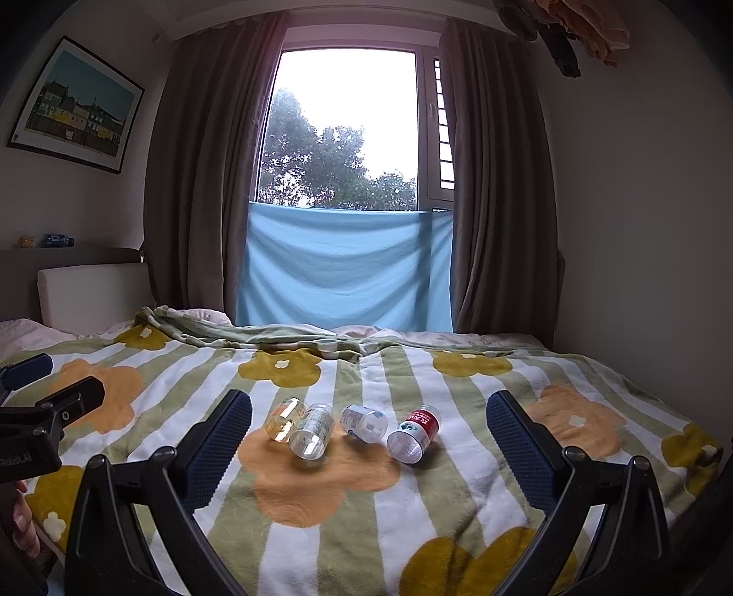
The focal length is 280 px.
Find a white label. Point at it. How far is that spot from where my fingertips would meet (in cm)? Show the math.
Where the fingertips would meet: at (369, 391), depth ≈ 12.9 cm
White label: at (318, 422), depth ≈ 46.5 cm
Forward = object depth - fingertip depth = 46.5 - 12.9 = 33.6 cm
Right of the fingertips ≈ -8.6 cm
Down from the fingertips ≈ 15.5 cm
Total distance = √(forward² + right² + down²) = √(33.6² + (-8.6)² + 15.5²) = 38.0 cm
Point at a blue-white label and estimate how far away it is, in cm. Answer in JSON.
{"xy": [364, 422], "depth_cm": 46.1}
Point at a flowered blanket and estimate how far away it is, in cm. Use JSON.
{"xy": [321, 514], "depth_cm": 30.8}
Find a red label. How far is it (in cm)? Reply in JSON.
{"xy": [422, 419], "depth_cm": 46.9}
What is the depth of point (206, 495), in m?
0.066
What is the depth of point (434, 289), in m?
1.423
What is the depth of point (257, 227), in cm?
130.4
